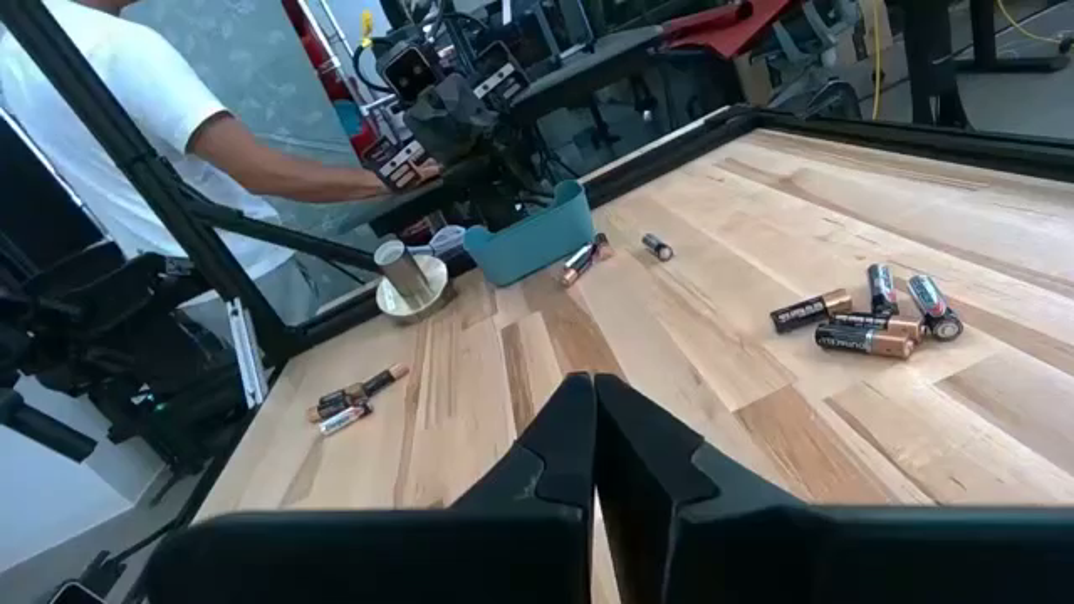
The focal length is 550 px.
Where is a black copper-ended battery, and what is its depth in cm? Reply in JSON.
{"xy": [802, 312], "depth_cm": 35.0}
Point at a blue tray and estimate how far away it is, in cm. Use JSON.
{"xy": [512, 252], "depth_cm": 61.6}
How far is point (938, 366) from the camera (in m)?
0.28
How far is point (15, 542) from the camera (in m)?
2.28
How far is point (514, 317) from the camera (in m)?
0.56
